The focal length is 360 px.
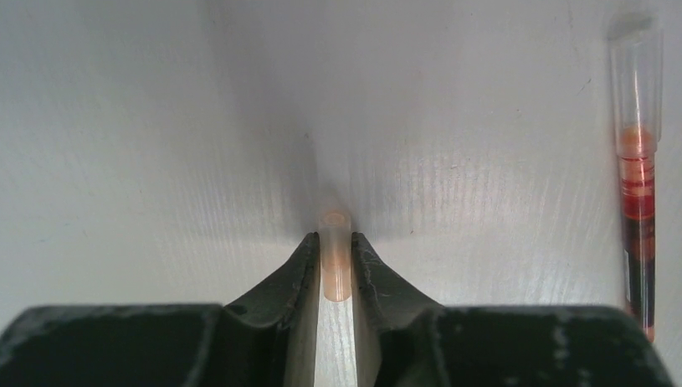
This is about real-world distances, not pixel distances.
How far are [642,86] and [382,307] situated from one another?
0.119 meters

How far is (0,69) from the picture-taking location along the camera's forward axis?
12.0 cm

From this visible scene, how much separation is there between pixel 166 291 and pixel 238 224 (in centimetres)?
5.3

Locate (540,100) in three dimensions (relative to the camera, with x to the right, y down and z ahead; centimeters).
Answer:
(6.9, -3.2, 12.4)

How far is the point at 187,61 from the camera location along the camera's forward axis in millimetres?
119

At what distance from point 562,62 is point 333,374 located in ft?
0.576

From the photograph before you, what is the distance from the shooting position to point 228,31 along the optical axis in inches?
4.51

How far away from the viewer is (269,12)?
0.112 m

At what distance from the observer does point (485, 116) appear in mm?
127

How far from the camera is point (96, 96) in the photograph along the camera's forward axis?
0.124 metres

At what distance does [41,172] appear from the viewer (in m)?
0.137

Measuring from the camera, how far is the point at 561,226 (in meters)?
0.147

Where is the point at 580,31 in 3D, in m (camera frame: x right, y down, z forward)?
(0.076, -0.051, 0.114)

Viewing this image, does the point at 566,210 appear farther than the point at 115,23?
Yes

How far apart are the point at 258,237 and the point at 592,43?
0.138 metres

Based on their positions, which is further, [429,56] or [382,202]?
[382,202]

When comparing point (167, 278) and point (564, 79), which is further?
point (167, 278)

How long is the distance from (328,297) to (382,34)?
0.110 m

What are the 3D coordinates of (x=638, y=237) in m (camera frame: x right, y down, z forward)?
(0.118, 0.017, 0.142)

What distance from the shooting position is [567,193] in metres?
0.140

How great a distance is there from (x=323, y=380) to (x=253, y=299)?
0.138 metres
